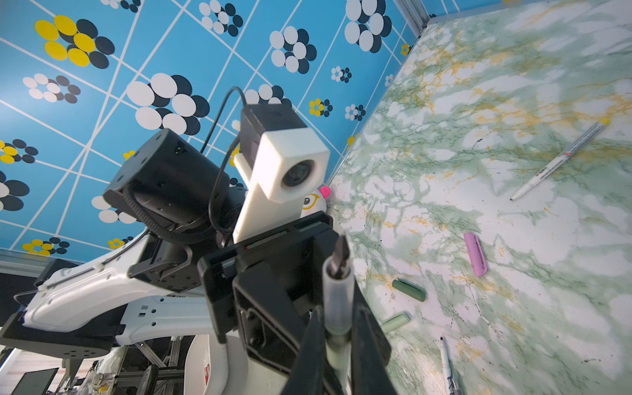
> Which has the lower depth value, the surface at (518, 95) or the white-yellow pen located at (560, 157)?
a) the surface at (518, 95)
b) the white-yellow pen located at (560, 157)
b) the white-yellow pen located at (560, 157)
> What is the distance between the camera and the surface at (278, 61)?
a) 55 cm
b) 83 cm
a) 55 cm
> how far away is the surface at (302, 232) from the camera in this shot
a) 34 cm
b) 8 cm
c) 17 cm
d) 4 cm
c) 17 cm
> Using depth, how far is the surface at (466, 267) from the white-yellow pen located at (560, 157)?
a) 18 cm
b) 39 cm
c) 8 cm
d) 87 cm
a) 18 cm
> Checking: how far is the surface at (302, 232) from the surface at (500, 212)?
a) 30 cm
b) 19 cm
a) 30 cm
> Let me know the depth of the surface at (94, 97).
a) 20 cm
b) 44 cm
b) 44 cm
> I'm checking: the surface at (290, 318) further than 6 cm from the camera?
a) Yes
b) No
a) Yes
